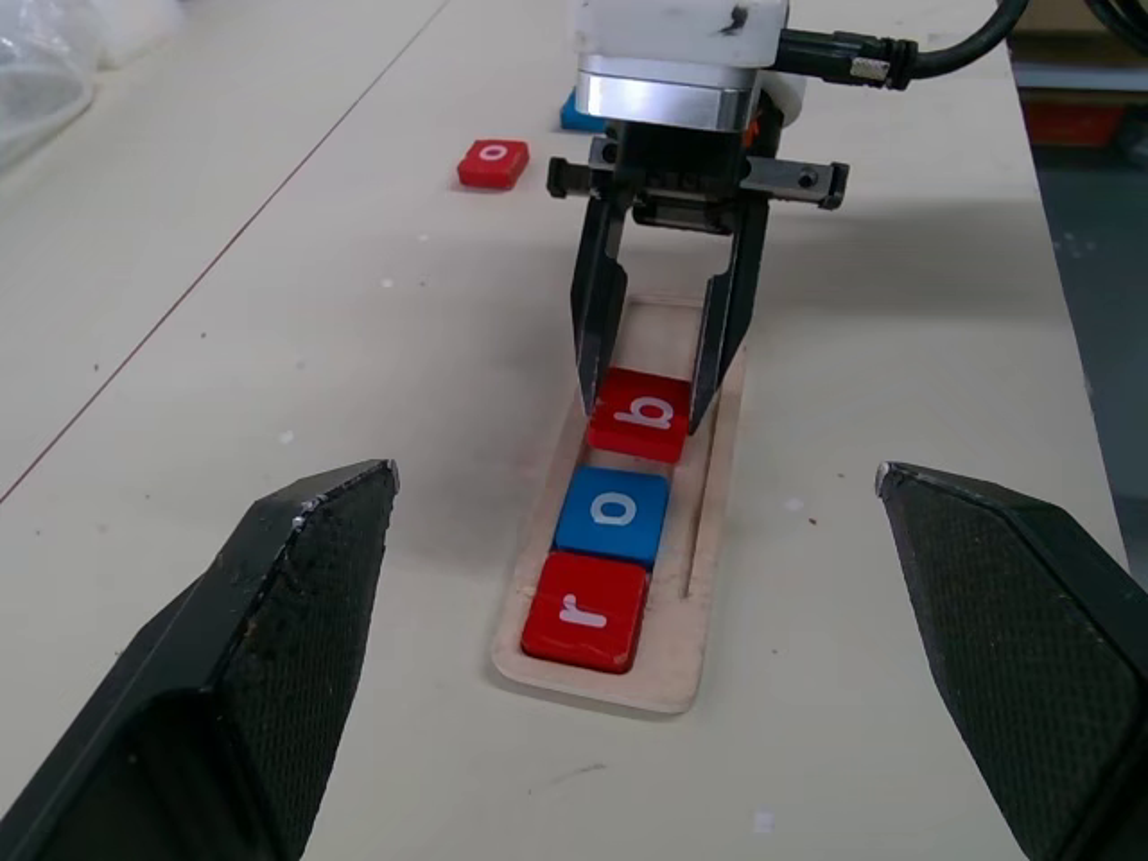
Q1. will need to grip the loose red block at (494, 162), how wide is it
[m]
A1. 0.034 meters

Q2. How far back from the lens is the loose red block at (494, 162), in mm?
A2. 352 millimeters

